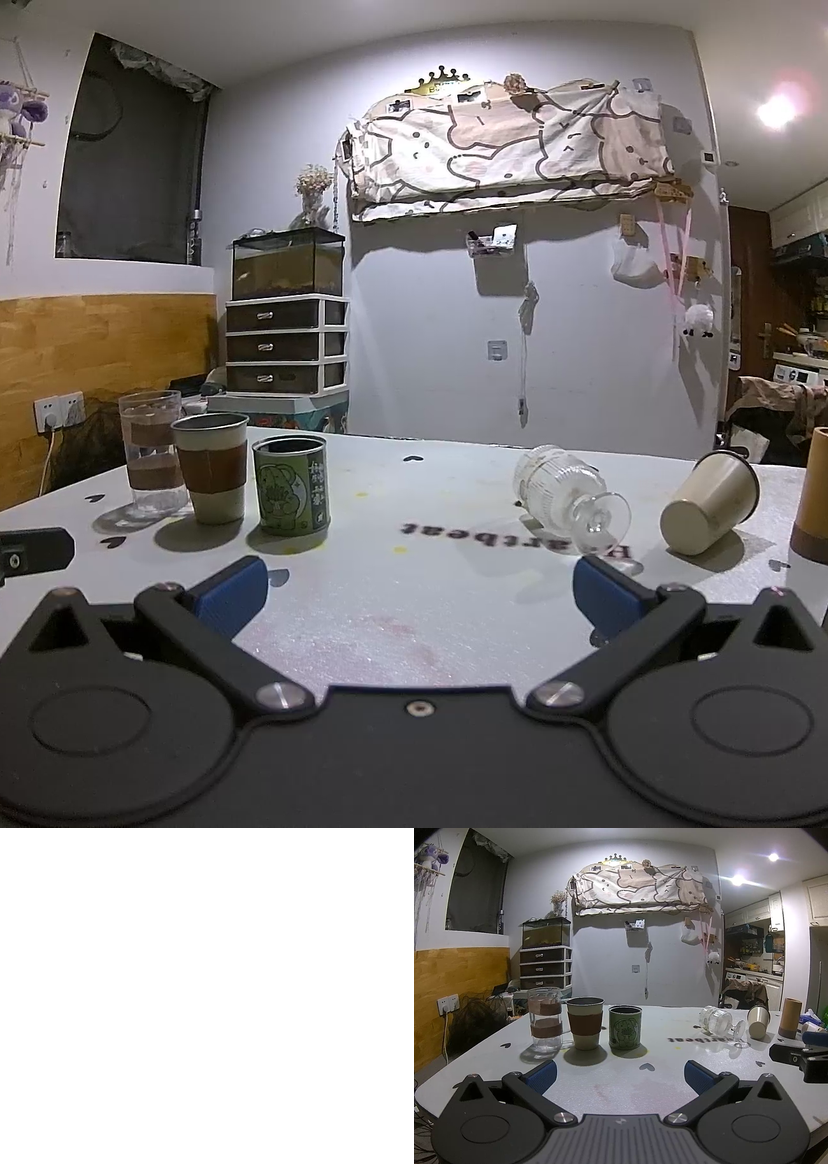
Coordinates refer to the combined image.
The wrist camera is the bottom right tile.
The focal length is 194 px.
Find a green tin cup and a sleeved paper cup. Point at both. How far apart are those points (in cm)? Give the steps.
Green tin cup: pixel (625, 1030), depth ~ 40.2 cm
Sleeved paper cup: pixel (585, 1026), depth ~ 38.0 cm
Difference in the image plane ~ 8.2 cm
Depth difference = 40.2 - 38.0 = 2.2 cm
Straight-line distance = sqrt(difference in the image plane**2 + depth difference**2) = sqrt(8.2**2 + 2.2**2) = 8.5 cm
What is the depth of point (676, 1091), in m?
0.276
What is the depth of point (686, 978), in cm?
132.7
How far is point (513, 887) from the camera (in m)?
1.169
